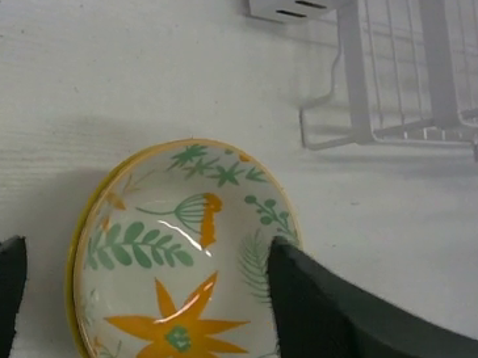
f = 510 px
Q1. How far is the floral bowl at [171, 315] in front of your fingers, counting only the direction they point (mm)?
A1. About 47 mm

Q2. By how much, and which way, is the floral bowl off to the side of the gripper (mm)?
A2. 9 mm to the right

